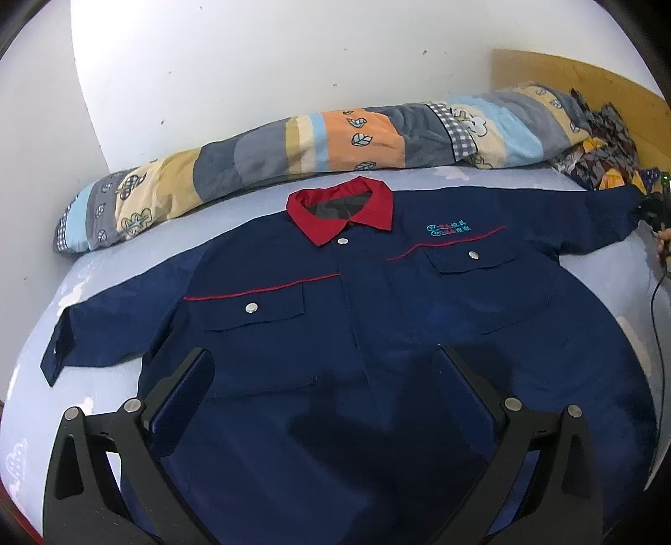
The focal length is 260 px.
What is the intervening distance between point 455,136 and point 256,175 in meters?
0.441

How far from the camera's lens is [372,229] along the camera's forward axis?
34.2 cm

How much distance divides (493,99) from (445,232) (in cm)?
65.5

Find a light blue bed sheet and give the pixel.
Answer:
[97,268]

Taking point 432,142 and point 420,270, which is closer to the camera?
point 420,270

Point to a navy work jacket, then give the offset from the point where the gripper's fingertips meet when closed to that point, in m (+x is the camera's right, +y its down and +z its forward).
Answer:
(378, 319), offset (0.051, 0.004, 0.102)

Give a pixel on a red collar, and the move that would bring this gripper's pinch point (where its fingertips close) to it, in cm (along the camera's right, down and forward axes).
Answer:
[340, 210], offset (2.8, -13.9, 26.2)

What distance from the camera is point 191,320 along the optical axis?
0.881 ft

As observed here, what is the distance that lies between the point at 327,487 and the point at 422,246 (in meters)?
0.270

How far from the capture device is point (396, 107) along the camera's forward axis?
51.1 cm

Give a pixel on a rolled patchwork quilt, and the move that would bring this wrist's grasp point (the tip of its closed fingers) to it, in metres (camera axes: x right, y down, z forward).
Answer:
[294, 143], offset (-0.058, -0.313, 0.352)

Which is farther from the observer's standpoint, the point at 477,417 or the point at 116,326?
the point at 116,326

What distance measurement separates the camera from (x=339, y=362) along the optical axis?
207mm

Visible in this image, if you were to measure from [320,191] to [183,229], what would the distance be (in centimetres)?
29.5

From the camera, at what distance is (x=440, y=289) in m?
0.245

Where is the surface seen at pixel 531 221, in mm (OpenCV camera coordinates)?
(320, -85, 291)

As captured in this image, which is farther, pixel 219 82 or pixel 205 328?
pixel 219 82

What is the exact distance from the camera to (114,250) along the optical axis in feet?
1.672

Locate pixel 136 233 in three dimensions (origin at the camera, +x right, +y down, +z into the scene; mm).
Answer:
(-472, -111, 523)

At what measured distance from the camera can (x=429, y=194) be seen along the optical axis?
1.281 feet

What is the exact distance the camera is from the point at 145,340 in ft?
0.825
